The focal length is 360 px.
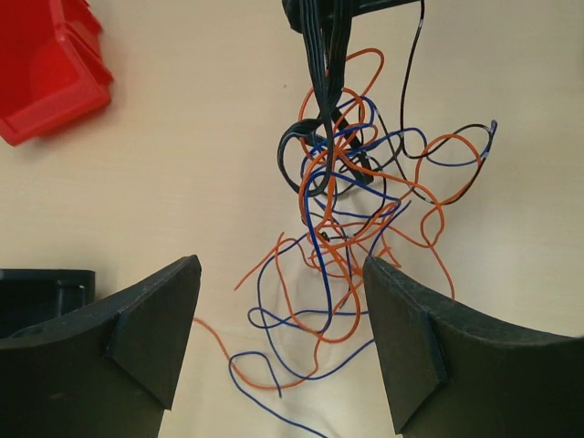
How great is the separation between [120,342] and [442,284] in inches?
9.89

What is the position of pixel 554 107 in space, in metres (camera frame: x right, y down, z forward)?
(0.224, -0.101, 0.304)

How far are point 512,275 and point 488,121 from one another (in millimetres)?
136

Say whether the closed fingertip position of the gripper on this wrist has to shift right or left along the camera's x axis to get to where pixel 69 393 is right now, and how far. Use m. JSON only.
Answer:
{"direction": "left", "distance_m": 0.036}

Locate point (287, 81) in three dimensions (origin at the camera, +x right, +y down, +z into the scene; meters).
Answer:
(-0.007, -0.148, 0.369)

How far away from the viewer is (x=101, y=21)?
0.458 metres

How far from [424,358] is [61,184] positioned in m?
0.424

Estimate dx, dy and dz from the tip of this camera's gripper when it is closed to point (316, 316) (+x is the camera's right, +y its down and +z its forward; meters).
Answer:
(0.023, 0.059, 0.142)

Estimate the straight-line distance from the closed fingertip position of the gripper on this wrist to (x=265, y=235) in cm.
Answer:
17.3

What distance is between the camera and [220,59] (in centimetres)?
39.7

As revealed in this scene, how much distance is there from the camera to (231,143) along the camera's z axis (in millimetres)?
359

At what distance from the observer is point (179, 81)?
15.71 inches

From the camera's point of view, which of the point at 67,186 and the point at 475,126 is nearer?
the point at 475,126

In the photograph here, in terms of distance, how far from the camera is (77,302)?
29.8 cm

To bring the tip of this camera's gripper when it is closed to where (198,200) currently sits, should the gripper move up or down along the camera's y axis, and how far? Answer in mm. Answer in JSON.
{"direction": "up", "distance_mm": 39}

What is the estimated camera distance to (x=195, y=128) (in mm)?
374

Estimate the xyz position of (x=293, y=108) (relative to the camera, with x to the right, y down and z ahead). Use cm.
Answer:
(-0.1, -11.6, 35.8)

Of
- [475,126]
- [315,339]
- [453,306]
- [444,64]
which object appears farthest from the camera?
[444,64]

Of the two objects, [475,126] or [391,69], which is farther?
[391,69]

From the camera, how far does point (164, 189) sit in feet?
1.176

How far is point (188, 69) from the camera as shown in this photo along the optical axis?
1.319 ft

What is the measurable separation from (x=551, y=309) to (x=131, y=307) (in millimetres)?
287

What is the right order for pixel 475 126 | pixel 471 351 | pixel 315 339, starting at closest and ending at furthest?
pixel 471 351 < pixel 315 339 < pixel 475 126

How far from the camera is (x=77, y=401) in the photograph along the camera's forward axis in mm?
68

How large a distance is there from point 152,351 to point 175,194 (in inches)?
10.68

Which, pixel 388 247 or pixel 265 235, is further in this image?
pixel 265 235

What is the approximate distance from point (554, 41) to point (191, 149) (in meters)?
0.358
